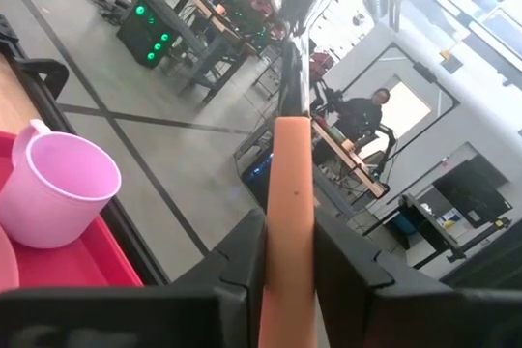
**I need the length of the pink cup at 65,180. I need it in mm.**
roughly 115 millimeters

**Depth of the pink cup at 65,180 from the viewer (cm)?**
roughly 33 centimeters

